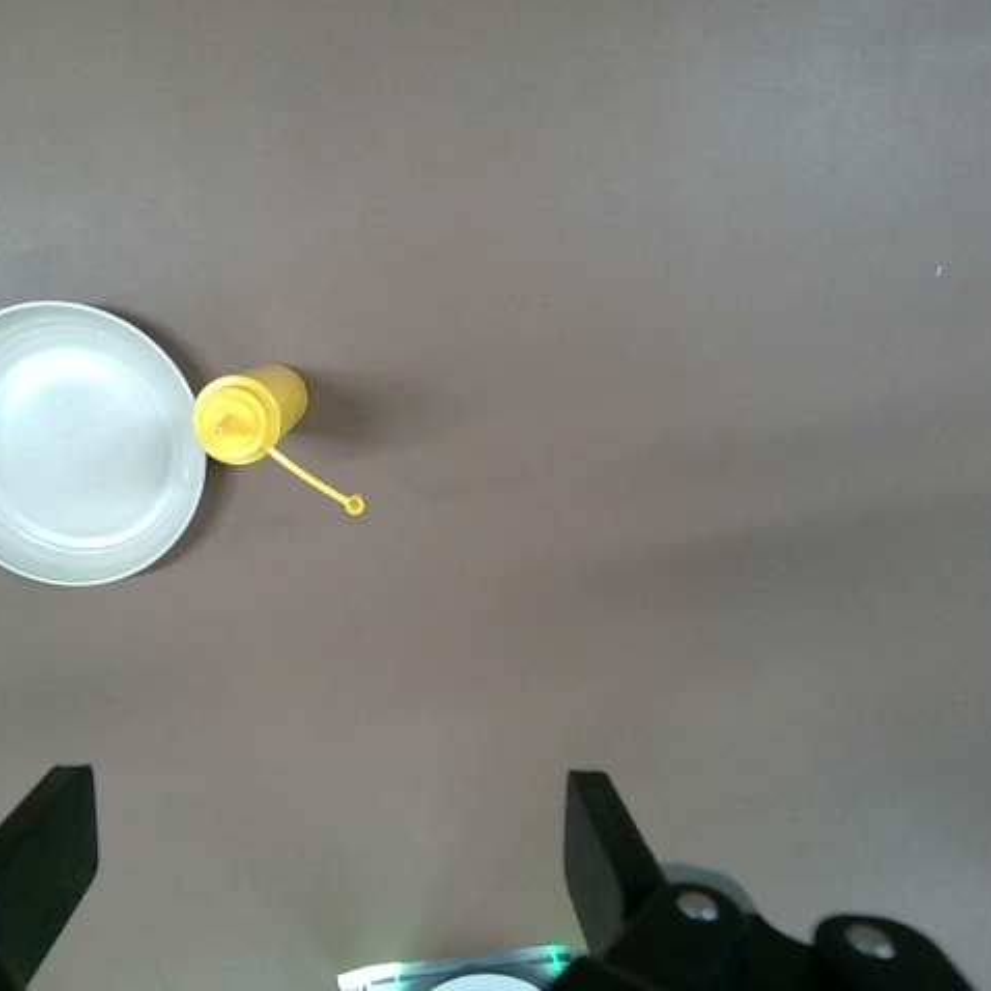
* **offset from gripper axis to the yellow squeeze bottle located at (x=247, y=411) (m; use signs: + is right and down):** [-0.064, -0.074]
* **fingers to the yellow squeeze bottle located at (x=247, y=411) forward along the gripper's pointing direction (m):** 0.272
